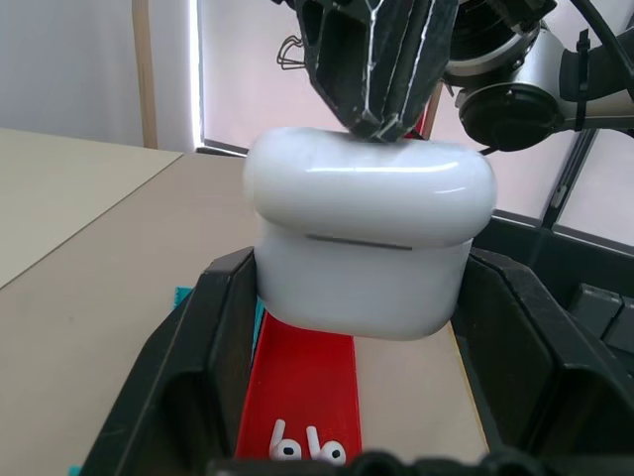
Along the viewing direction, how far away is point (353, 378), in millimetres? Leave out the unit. 278
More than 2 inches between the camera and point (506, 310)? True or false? True.
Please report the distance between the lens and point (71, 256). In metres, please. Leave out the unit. 0.407
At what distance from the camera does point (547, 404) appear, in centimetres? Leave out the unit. 6.2
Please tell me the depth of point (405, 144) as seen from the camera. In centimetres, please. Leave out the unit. 7.7
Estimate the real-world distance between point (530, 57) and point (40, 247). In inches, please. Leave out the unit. 19.4
